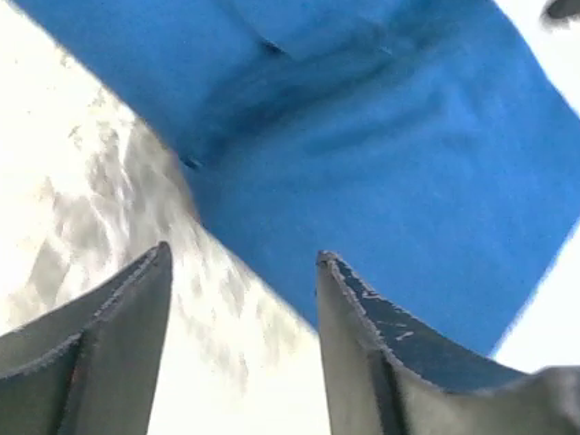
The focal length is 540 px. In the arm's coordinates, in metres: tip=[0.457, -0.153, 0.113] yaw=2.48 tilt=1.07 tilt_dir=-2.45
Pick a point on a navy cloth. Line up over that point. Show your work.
Navy cloth: at (353, 106)
Going straight down, the gripper lands at: (175, 267)
Error right in the picture ≈ 0.086 m
Error up in the picture ≈ 0.081 m
Picture right, in the arm's axes = (cos(yaw), sin(yaw)) = (cos(2.48), sin(2.48)) = (-0.789, 0.614)
Picture up, in the arm's axes = (-sin(yaw), cos(yaw)) = (-0.614, -0.789)
Move = error right × picture right + error up × picture up = 0.086 × (-0.789, 0.614) + 0.081 × (-0.614, -0.789) = (-0.118, -0.011) m
New position = tip + move = (0.457, -0.153) + (-0.118, -0.011) = (0.339, -0.164) m
Distance to move = √((-0.118)² + (-0.011)²) = 0.119 m
Lined up before moving (within 0.02 m)? 0.119 ≥ 0.02, so no
